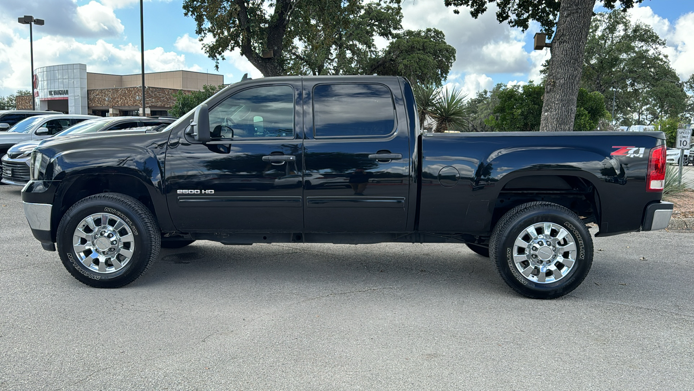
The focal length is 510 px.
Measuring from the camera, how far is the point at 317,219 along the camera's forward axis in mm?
4805

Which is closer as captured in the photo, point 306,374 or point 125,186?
point 306,374

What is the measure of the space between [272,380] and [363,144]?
236 cm

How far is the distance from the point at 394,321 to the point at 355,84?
7.40ft

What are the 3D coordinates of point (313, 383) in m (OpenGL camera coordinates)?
(-0.20, -1.12, -3.05)

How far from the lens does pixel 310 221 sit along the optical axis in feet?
15.8

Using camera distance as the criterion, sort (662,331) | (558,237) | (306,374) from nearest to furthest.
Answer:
(306,374)
(662,331)
(558,237)

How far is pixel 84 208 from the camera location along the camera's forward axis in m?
4.76

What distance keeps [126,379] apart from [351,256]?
11.4 ft

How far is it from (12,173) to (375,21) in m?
30.4

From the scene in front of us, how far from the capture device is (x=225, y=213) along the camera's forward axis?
4.84 meters

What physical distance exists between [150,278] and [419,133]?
10.1ft

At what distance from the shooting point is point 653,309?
4.42 metres

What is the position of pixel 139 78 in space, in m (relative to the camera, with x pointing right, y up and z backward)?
(-24.91, 14.01, -61.38)

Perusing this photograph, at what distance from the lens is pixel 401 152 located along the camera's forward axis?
15.4ft

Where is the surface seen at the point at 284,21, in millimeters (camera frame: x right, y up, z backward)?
(-2367, 6607, -19406)

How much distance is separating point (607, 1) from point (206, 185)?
12.7m

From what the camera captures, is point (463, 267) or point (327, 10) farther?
point (327, 10)

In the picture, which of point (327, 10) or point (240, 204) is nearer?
point (240, 204)

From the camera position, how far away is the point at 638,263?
19.9 ft

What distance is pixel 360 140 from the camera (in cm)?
475

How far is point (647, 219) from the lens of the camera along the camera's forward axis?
4648 mm

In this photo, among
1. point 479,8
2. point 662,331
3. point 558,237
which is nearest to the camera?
point 662,331
